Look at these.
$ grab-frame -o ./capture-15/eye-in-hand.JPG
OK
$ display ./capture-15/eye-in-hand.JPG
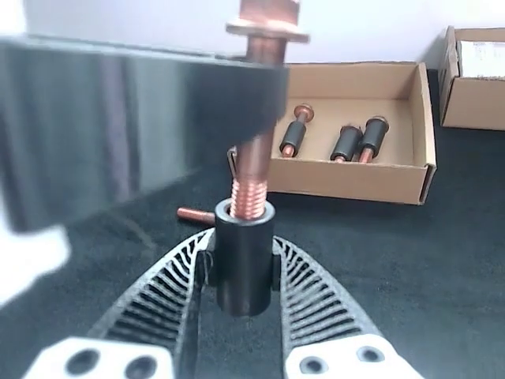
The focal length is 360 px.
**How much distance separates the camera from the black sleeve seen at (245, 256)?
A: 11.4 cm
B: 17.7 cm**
A

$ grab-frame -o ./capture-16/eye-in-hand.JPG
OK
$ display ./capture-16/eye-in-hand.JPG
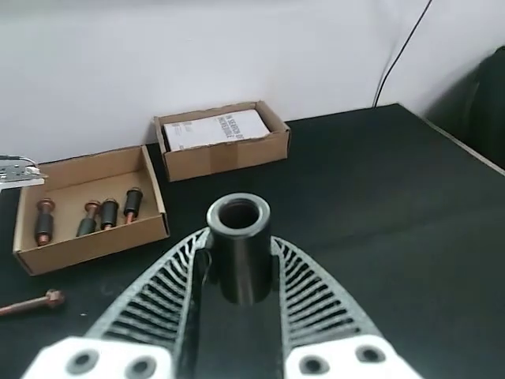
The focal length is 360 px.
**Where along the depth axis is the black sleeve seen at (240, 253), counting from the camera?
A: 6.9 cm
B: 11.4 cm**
B

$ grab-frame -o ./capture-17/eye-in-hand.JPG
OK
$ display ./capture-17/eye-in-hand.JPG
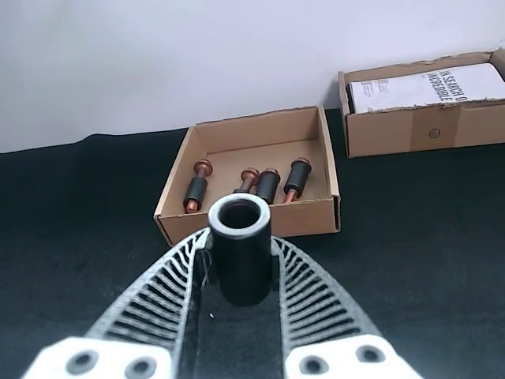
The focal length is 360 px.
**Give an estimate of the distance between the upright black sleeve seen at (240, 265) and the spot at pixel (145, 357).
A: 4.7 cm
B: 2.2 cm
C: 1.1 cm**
A

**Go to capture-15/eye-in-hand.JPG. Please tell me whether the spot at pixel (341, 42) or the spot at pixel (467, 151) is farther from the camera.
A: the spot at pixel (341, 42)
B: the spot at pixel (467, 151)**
A

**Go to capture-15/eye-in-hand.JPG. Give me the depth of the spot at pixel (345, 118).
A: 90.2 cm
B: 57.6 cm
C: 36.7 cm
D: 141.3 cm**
C

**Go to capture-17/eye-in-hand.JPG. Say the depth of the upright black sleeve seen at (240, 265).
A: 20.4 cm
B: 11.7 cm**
B

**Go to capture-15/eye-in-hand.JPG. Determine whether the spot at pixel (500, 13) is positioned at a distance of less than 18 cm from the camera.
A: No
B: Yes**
A

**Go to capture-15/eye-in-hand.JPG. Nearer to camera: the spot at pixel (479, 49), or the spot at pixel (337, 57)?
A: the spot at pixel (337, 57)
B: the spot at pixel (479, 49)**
B

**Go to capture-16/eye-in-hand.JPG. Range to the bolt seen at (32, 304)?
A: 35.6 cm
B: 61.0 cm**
A

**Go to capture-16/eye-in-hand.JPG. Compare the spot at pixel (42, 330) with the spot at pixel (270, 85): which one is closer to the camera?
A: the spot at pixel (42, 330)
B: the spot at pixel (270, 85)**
A

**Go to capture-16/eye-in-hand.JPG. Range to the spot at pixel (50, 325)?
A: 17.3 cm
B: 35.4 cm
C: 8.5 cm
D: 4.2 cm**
B

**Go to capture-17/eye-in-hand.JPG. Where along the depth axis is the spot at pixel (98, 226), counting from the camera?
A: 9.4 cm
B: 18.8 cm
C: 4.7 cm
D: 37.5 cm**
D

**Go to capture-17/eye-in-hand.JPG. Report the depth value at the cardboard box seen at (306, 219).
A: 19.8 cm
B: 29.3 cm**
B

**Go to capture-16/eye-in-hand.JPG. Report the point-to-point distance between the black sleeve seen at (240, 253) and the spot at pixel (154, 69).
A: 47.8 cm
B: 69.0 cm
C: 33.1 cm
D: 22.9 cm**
A

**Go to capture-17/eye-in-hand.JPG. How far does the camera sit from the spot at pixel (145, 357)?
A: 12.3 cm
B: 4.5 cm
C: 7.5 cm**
C

